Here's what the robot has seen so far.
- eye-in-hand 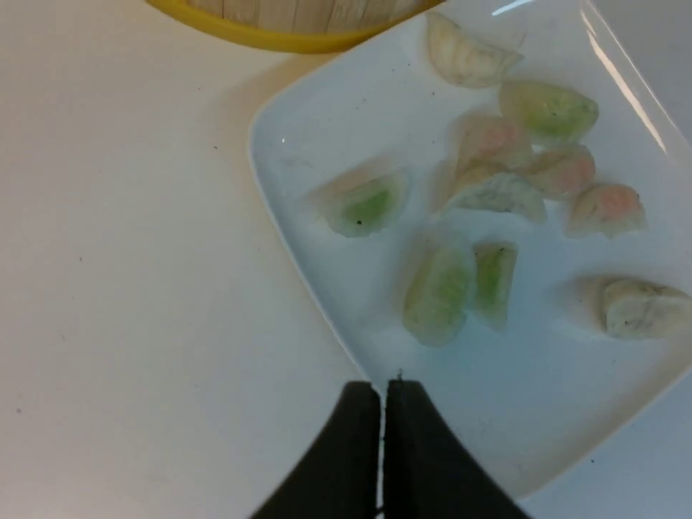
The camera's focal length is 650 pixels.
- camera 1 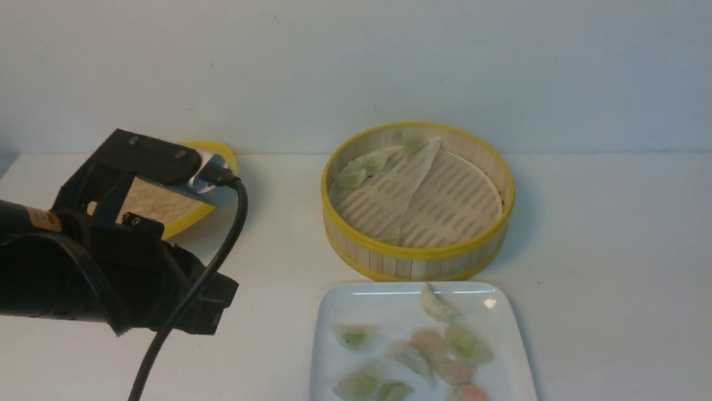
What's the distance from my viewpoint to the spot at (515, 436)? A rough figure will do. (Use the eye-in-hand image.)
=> 32cm from the camera.
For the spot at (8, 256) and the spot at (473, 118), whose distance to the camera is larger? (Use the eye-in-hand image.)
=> The spot at (473, 118) sits farther back.
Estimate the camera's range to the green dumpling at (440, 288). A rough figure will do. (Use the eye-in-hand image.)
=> It's about 31cm away.
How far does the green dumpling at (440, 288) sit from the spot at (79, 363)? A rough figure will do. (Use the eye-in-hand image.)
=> My estimate is 17cm.
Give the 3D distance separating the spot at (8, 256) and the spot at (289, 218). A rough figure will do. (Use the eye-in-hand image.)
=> Somewhere around 13cm.
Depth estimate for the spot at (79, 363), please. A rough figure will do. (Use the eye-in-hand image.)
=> Approximately 29cm.
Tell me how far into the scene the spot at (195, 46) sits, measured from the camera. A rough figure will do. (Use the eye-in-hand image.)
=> Depth: 34cm.
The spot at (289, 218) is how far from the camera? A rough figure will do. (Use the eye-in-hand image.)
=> Roughly 32cm.
